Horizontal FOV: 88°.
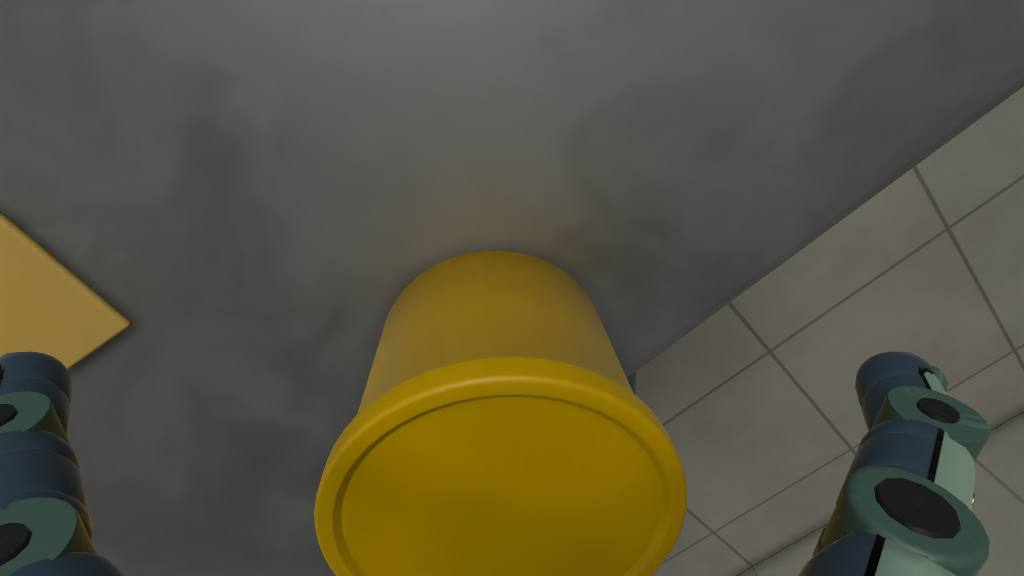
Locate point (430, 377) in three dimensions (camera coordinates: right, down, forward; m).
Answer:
(-0.020, 0.022, 0.132)

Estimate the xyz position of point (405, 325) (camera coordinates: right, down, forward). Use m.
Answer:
(-0.035, 0.012, 0.177)

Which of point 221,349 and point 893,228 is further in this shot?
point 893,228

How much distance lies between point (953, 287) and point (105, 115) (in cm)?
139.0

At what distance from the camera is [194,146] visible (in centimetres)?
18.3

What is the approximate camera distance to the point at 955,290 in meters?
1.100

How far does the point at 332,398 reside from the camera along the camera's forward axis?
0.773 ft

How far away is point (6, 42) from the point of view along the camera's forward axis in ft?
0.544

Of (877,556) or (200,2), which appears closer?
(877,556)

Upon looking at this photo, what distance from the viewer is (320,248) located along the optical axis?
203 millimetres

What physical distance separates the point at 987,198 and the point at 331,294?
126.7cm

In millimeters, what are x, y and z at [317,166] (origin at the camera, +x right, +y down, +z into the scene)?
(-69, -43, 189)

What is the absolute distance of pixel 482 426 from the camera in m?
0.135

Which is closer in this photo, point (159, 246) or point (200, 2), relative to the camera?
point (200, 2)

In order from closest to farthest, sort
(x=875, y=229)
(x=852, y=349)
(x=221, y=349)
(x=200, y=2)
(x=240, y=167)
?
(x=200, y=2), (x=240, y=167), (x=221, y=349), (x=875, y=229), (x=852, y=349)

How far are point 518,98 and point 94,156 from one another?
0.146 meters

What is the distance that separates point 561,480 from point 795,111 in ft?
0.502

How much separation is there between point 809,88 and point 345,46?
0.160m

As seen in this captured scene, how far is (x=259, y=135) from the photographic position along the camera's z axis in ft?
0.601

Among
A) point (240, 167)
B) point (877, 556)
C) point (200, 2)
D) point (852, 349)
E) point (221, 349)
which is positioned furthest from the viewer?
point (852, 349)

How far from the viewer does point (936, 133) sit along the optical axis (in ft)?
0.654

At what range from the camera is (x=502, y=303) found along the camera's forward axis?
6.63 inches

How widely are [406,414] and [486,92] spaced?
0.112m
